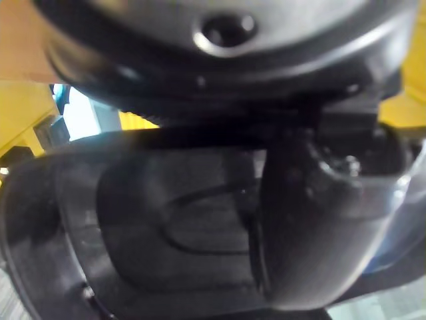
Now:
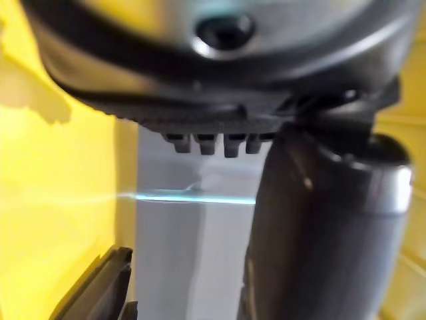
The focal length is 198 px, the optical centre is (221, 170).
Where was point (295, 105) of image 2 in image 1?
on the gripper
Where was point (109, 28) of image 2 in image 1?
on the gripper
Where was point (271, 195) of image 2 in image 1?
on the gripper
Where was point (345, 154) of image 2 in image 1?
on the gripper
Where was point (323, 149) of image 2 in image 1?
on the gripper
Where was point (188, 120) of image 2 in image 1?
on the gripper
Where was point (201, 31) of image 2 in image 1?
moved
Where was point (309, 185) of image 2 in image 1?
on the gripper
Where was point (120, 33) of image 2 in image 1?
on the gripper
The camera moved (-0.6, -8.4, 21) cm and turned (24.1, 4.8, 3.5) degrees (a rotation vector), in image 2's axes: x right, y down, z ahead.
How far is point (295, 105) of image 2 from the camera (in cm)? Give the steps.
Same point in image 1: it moves with the camera, so can't triangulate
Estimated depth ≈ 5.4 cm
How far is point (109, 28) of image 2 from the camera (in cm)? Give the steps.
Same point in image 1: it moves with the camera, so can't triangulate
Estimated depth ≈ 4.1 cm
